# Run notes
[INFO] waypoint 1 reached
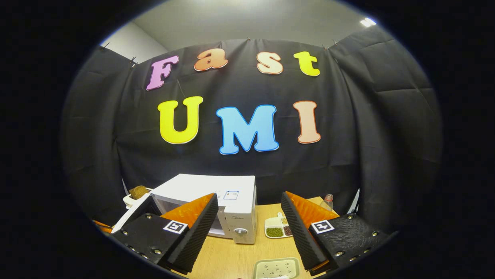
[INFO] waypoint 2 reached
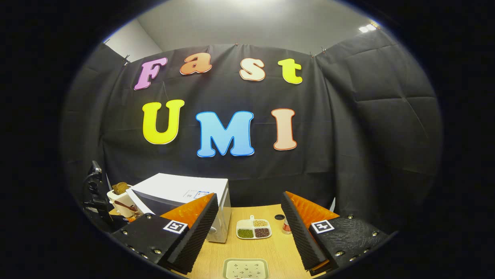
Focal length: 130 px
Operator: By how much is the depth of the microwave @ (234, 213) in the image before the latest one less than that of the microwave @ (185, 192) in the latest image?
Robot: 108 mm
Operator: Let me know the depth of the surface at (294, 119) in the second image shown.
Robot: 771 mm
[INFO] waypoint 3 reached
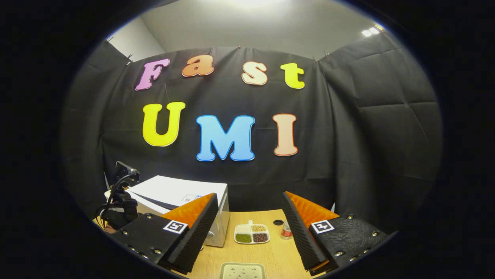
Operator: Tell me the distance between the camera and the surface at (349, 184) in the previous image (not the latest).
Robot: 497 mm
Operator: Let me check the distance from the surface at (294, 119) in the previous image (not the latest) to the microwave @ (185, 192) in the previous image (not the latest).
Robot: 748 mm
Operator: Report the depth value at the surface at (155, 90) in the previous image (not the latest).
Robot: 648 mm
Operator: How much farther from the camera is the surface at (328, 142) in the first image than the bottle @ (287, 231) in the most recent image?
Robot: 323 mm
